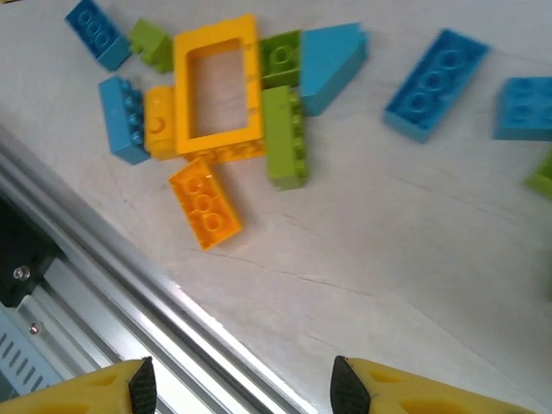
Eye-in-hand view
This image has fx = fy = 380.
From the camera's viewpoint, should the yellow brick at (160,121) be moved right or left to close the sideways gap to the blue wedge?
right

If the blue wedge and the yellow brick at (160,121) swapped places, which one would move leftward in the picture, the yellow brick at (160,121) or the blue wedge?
the blue wedge

